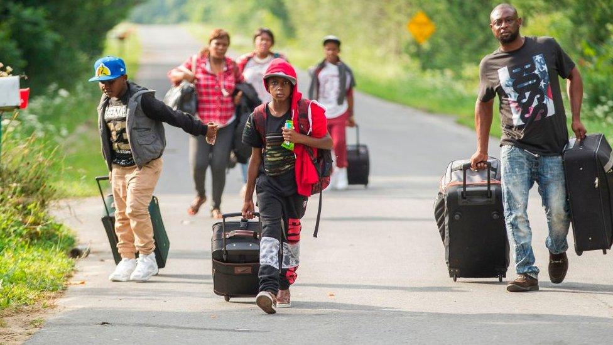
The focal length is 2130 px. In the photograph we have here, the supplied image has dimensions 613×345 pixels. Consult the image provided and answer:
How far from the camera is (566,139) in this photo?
14.8 m

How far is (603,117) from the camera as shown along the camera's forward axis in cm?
3547

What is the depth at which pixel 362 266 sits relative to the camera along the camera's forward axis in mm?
17547

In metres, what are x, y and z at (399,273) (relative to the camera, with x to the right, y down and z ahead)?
(0.73, 0.80, 16.86)

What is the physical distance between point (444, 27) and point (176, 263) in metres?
49.6

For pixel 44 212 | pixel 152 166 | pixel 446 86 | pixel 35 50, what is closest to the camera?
pixel 152 166

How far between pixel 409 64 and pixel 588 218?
65510mm

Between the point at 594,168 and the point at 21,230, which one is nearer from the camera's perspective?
the point at 594,168

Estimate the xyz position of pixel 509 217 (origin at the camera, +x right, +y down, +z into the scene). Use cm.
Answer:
(141, 31, 1481)

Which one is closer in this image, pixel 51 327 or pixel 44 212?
pixel 51 327

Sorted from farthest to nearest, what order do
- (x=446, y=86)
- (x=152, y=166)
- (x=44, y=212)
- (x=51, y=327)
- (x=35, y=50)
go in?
1. (x=446, y=86)
2. (x=35, y=50)
3. (x=44, y=212)
4. (x=152, y=166)
5. (x=51, y=327)

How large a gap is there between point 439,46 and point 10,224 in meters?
52.6

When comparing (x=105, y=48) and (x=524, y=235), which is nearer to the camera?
(x=524, y=235)

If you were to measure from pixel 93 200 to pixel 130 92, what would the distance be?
382 inches

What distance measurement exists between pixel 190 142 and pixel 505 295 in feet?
27.4

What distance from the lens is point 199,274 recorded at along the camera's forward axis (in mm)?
17109

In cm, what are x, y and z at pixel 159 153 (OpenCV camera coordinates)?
(-113, -15, 1641)

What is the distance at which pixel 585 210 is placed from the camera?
1459 cm

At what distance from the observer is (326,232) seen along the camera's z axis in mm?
21219

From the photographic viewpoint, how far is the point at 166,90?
6294 cm

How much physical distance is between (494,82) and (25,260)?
454cm

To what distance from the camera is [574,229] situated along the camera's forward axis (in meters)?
14.6

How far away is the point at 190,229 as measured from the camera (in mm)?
21687
